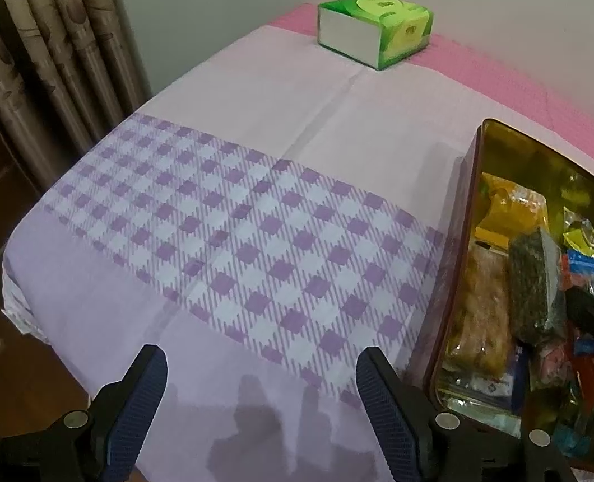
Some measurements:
(1) Which one's nearer, the spot at pixel column 300, row 428 or the spot at pixel column 216, row 195?
Solution: Looking at the spot at pixel column 300, row 428 and the spot at pixel column 216, row 195, the camera sits closer to the spot at pixel column 300, row 428.
(2) Give the depth of the spot at pixel column 90, row 231 relative to the camera.
Solution: The spot at pixel column 90, row 231 sits 23 centimeters from the camera.
(3) How far is the spot at pixel column 148, row 129 located from the spot at pixel column 52, row 397?
Solution: The vector from the spot at pixel column 148, row 129 to the spot at pixel column 52, row 397 has a length of 73 centimeters.
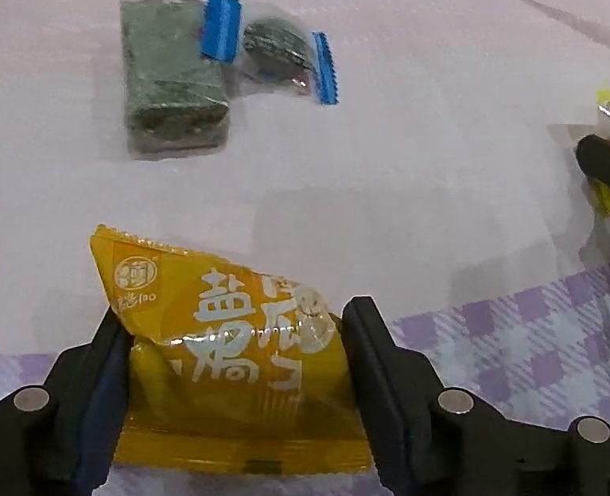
(4) Give the depth of the spot at pixel column 276, row 112 relative to the camera.
Solution: The spot at pixel column 276, row 112 sits 19 centimeters from the camera.
(5) How far is the spot at pixel column 48, row 353 located from the spot at pixel column 107, row 261?
Solution: The vector from the spot at pixel column 48, row 353 to the spot at pixel column 107, row 261 has a length of 7 centimeters.
